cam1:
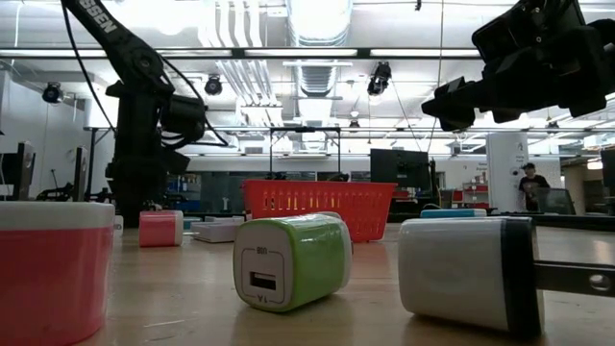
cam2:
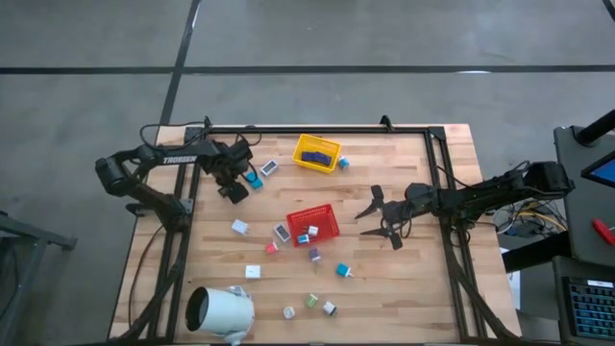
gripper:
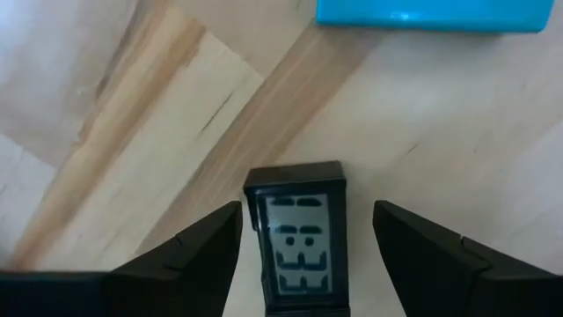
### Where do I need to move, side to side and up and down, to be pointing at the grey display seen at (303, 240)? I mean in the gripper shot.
left by 0.4 cm and down by 0.1 cm

